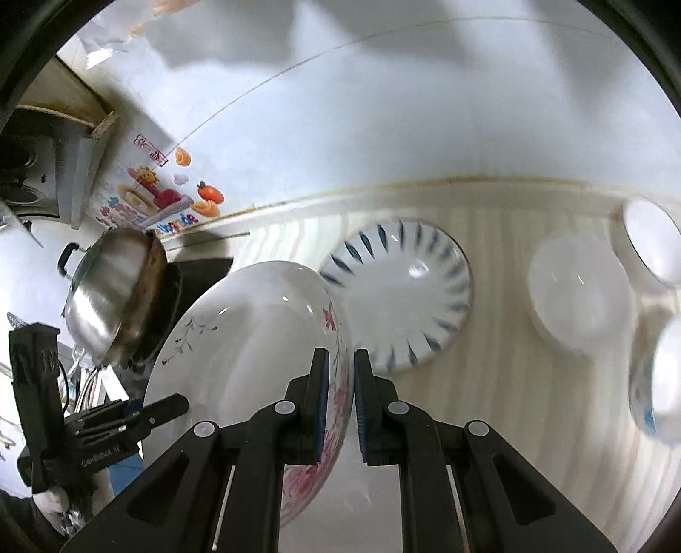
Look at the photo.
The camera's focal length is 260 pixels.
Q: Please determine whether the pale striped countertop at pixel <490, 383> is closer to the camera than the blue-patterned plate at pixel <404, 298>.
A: Yep.
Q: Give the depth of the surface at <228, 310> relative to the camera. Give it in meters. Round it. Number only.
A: 0.20
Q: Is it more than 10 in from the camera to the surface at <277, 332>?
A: Nope.
